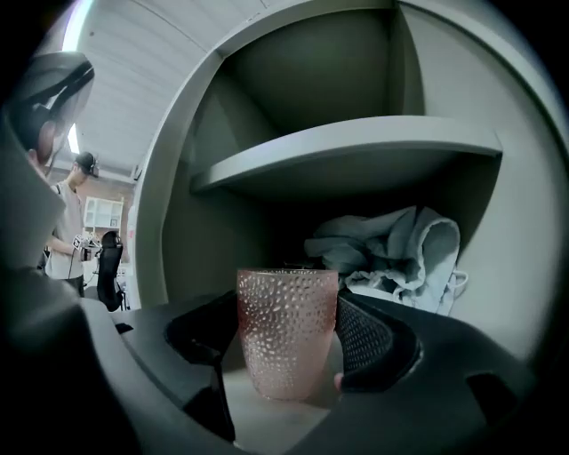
Which is further into the scene, the cup at column 286, row 311 or the spot at column 225, row 268?
Answer: Between the cup at column 286, row 311 and the spot at column 225, row 268, the greater distance from the camera belongs to the spot at column 225, row 268.
Between the spot at column 312, row 307 and the spot at column 262, row 169, which is nearer the lens?
Answer: Comparing how far the spot at column 262, row 169 and the spot at column 312, row 307 are from the camera, the nearer is the spot at column 312, row 307.
Can you estimate how far the cup at column 286, row 311 is from the spot at column 313, row 252? Roughly is fine.
Answer: The distance separating the spot at column 313, row 252 and the cup at column 286, row 311 is roughly 174 millimetres.
For the spot at column 378, row 235 and the spot at column 365, row 287, whose distance to the camera is larger?
Answer: In this photo, of the spot at column 378, row 235 and the spot at column 365, row 287, the more distant one is the spot at column 378, row 235.
What's farther from the viewpoint: the spot at column 313, row 252 or the spot at column 260, row 299?
Answer: Measured from the camera, the farther of the spot at column 313, row 252 and the spot at column 260, row 299 is the spot at column 313, row 252.
Estimate the distance that separates the spot at column 262, row 169 and the spot at column 365, row 287. Roughly is fine.
Answer: In the real scene, the spot at column 262, row 169 and the spot at column 365, row 287 are separated by 178 millimetres, point to point.
What's the distance between the spot at column 378, row 235 and the spot at column 312, row 307? Roughly is fine.
Answer: The 3D distance between the spot at column 378, row 235 and the spot at column 312, row 307 comes to 177 millimetres.
